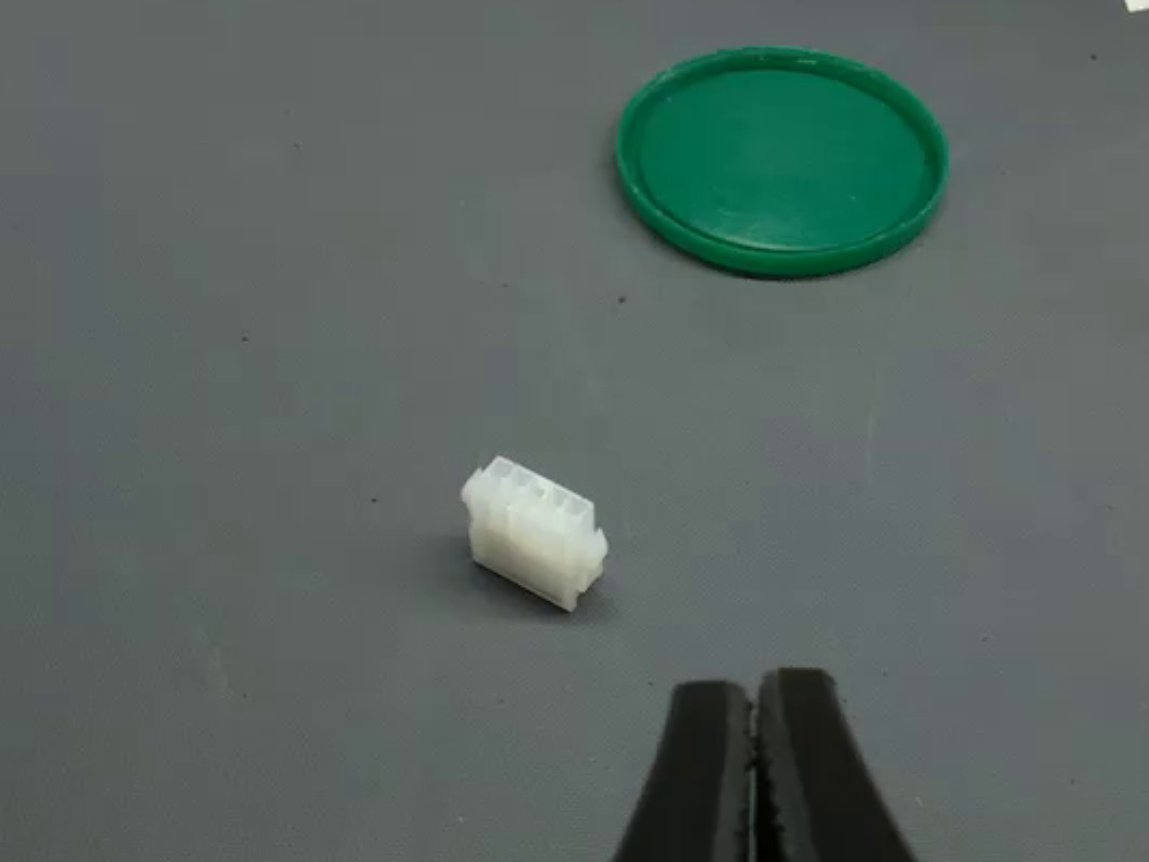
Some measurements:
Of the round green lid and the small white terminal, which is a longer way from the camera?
the round green lid
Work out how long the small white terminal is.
around 3.2 cm
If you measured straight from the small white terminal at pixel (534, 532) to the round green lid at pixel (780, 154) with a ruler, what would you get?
around 14.2 cm
